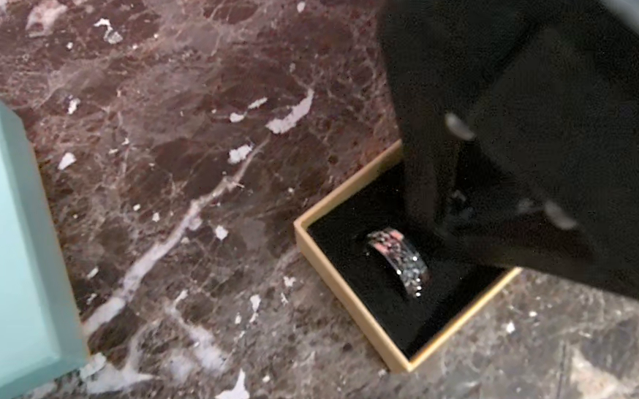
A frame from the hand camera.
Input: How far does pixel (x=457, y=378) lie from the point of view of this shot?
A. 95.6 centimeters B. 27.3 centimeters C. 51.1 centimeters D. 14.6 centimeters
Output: D
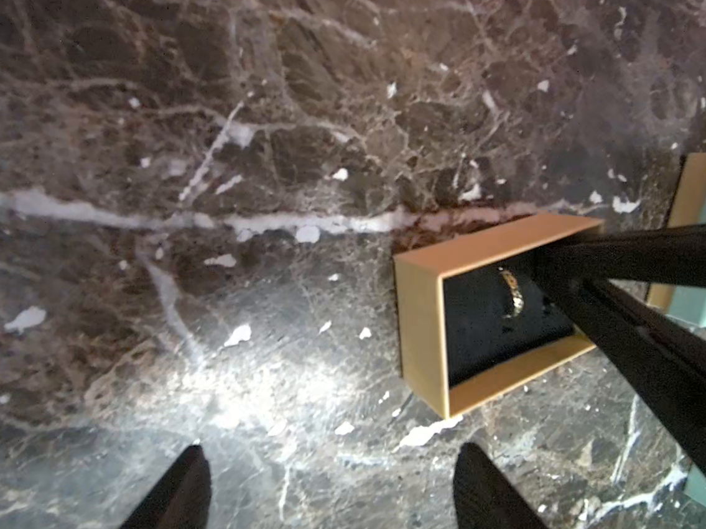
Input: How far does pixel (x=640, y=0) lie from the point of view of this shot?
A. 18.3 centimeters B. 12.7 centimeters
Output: A
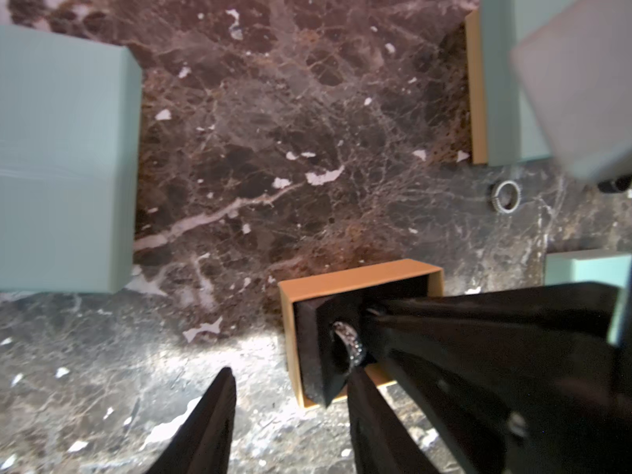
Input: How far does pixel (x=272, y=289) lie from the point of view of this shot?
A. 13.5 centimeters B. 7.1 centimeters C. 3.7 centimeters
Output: A
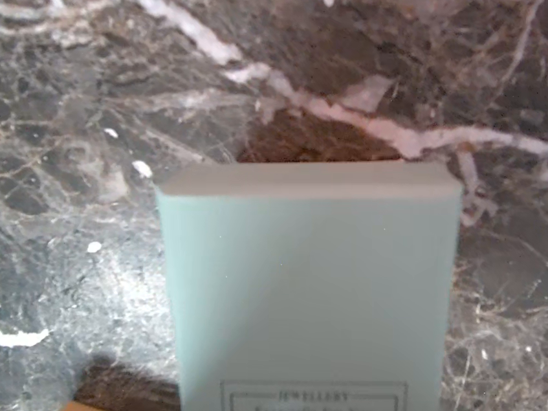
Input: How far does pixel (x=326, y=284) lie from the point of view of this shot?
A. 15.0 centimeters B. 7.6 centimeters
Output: B
